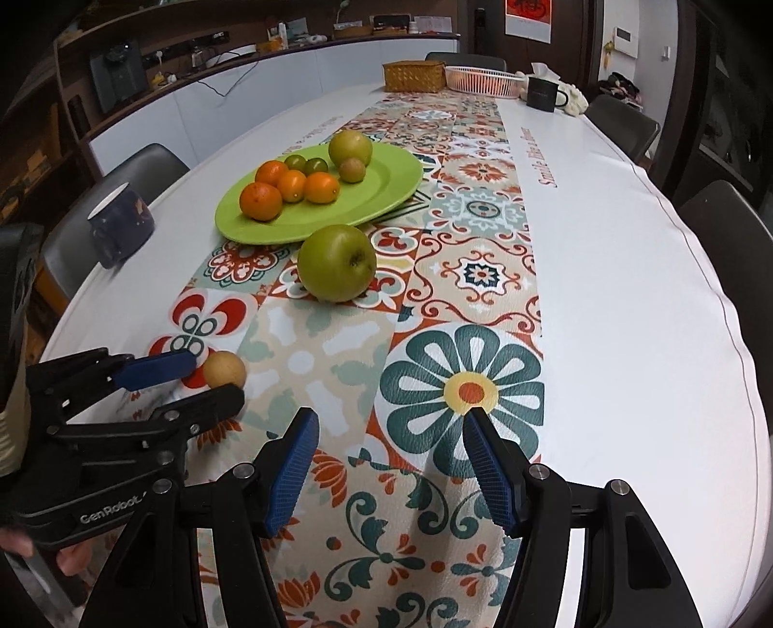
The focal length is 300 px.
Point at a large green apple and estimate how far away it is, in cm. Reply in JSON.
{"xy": [337, 264], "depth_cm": 16.2}
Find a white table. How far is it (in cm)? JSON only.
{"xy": [628, 290], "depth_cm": 18.8}
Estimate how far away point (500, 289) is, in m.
0.193
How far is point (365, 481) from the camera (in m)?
0.130
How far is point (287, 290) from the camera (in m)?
0.205
